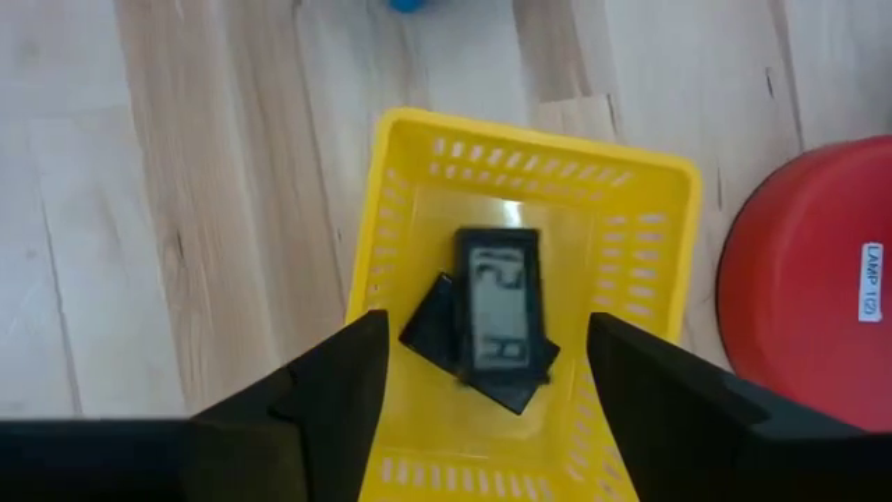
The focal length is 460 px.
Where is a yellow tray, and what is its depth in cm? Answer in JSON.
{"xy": [466, 172], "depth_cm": 18.5}
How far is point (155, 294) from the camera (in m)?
0.200
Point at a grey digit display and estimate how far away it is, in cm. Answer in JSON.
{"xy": [499, 329], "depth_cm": 17.8}
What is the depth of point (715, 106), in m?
0.214
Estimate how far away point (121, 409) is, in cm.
20.0
